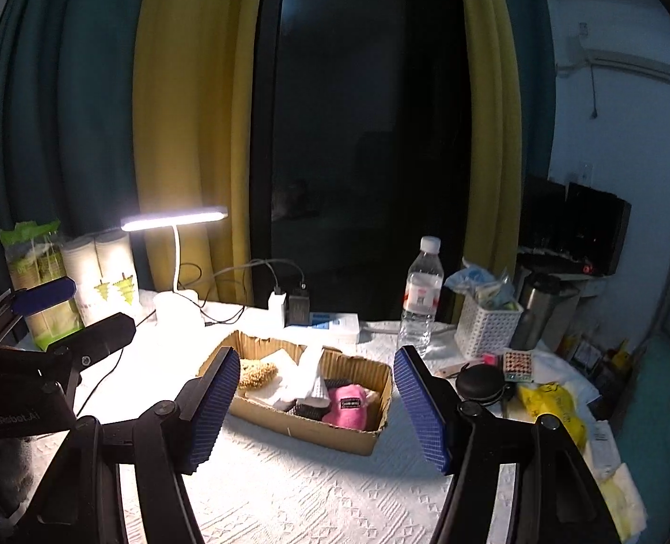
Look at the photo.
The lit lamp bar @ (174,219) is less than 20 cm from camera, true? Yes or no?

No.

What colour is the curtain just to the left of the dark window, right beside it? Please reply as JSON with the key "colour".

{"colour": "yellow"}

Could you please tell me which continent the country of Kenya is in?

Kenya is in Africa.

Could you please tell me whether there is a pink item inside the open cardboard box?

Yes, there is.

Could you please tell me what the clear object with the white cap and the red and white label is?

It is a plastic bottle.

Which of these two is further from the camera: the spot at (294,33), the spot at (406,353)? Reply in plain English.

The spot at (294,33) is further away.

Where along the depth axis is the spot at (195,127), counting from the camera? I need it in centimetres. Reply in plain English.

I'd estimate 53.4 cm.

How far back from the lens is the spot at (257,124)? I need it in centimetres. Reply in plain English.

Estimated at 74.9 cm.

